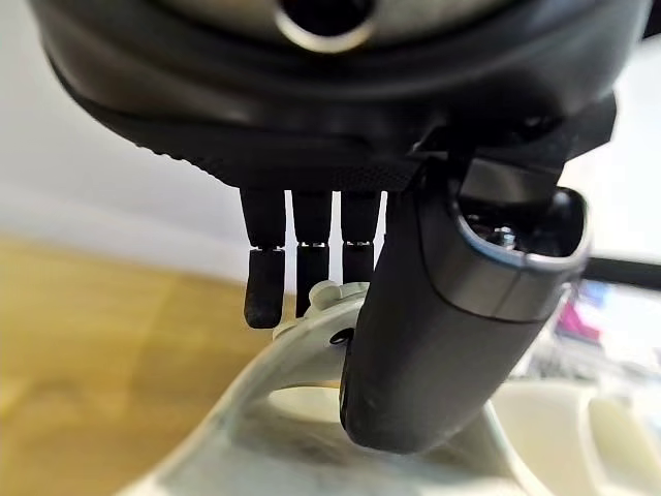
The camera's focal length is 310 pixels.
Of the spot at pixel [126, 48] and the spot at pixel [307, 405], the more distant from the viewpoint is the spot at pixel [307, 405].
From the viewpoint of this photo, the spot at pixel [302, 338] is 12.5 cm away.
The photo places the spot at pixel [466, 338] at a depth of 6.0 cm.
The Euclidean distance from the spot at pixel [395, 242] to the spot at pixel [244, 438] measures 12.2 cm.
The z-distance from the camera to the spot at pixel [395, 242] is 6.2 cm.
